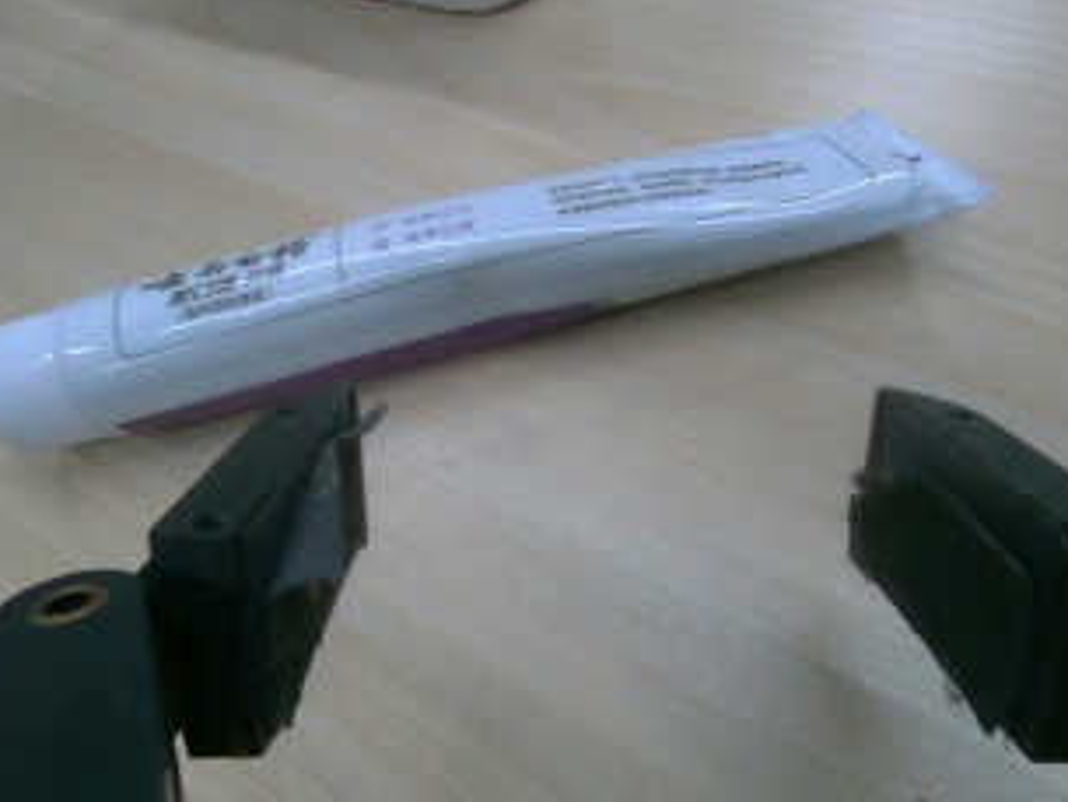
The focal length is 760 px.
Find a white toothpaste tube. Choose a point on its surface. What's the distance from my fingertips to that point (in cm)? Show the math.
Where the fingertips would meet: at (600, 440), depth: about 11.2 cm
White toothpaste tube: at (421, 285), depth: about 14.5 cm
Ahead = object depth - fingertip depth = 14.5 - 11.2 = 3.3 cm
Right of the fingertips: about -3.1 cm
Down from the fingertips: about -2.7 cm
Straight-line distance = sqrt(ahead^2 + right^2 + down^2) = sqrt(3.3^2 + (-3.1)^2 + (-2.7)^2) = 5.3 cm
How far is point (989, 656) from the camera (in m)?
0.073
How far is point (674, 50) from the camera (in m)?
0.213
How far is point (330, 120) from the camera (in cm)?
21.9
